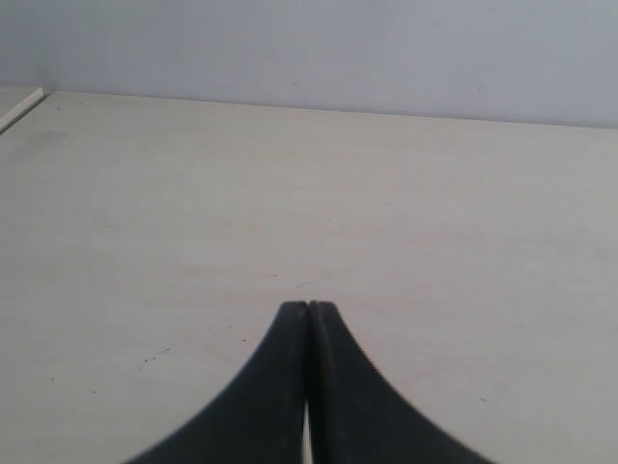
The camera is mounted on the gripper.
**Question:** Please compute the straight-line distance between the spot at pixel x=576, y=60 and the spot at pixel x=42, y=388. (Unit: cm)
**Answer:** 68.1 cm

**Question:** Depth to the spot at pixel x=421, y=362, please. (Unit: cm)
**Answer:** 32.9 cm

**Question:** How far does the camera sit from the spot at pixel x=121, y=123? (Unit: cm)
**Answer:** 60.1 cm

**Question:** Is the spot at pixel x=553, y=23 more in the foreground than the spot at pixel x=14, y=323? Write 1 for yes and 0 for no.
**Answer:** 0

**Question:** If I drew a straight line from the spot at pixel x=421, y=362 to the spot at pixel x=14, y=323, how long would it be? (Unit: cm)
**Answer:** 28.4 cm

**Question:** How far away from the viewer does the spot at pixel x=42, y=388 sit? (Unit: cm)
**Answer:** 29.6 cm

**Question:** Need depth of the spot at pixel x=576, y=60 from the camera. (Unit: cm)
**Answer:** 62.4 cm

